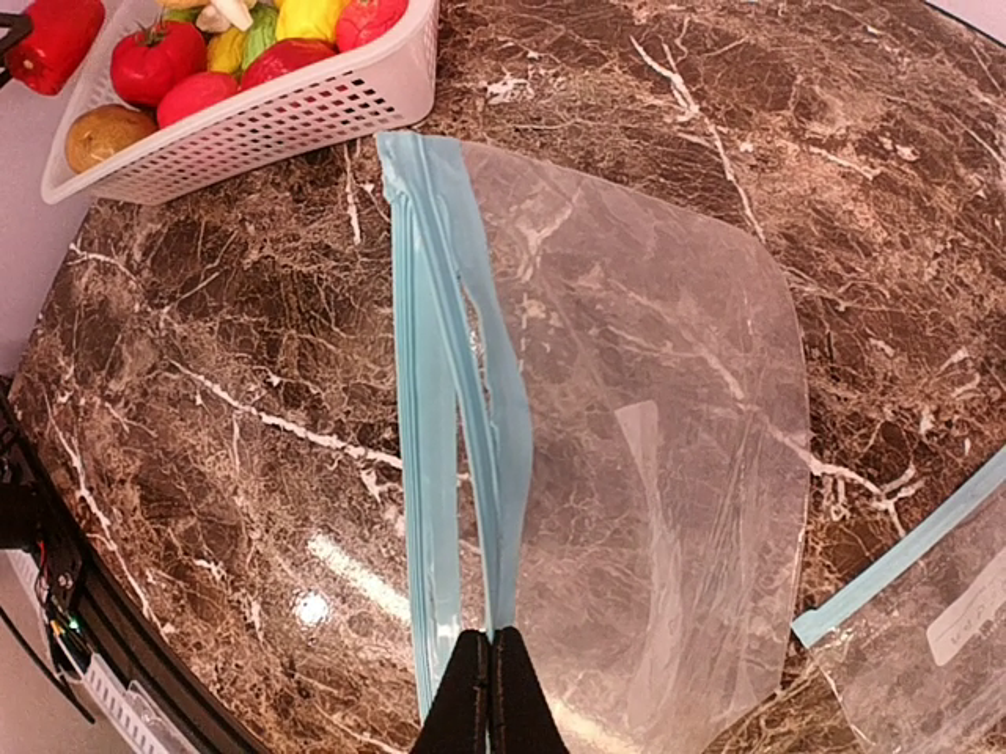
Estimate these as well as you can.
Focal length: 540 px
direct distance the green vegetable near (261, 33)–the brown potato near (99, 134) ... 14.7 cm
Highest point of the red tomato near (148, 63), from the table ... 11.6 cm
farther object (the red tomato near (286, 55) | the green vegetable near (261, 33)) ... the green vegetable
